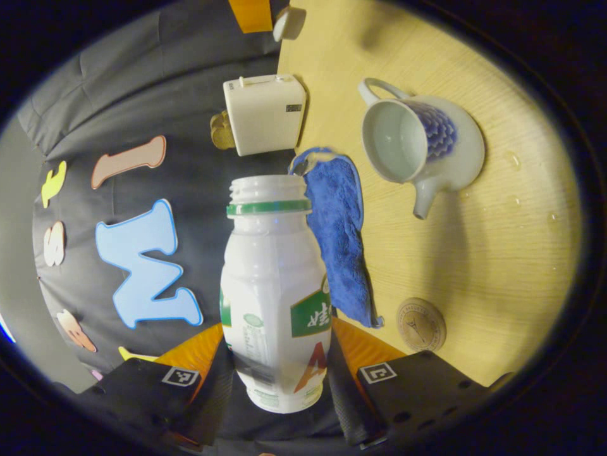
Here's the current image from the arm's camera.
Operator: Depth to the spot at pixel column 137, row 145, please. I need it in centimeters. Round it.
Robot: 39
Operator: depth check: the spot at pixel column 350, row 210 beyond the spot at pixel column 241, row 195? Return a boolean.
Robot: True
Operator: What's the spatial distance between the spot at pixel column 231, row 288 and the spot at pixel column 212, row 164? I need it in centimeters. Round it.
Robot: 43
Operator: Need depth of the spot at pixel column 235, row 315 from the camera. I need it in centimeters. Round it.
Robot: 8
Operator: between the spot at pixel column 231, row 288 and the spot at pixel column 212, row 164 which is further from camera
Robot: spot at pixel column 212, row 164
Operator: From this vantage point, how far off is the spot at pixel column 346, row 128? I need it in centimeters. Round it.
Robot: 24
